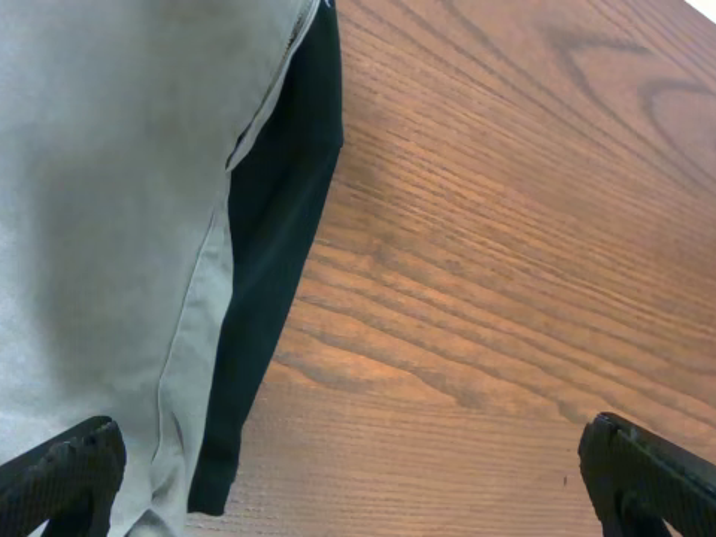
The surface at 258,491 lies at roughly 0.224m from the camera.
The surface at 200,446 lies at roughly 0.196m from the camera.
The surface at 503,24 lies at roughly 0.310m from the camera.
The surface at 464,436 lies at roughly 0.276m from the camera.
The surface at 309,228 lies at roughly 0.239m from the camera.
The surface at 148,103 lies at roughly 0.184m from the camera.
The camera is separated from the surface at 512,473 by 0.289m.
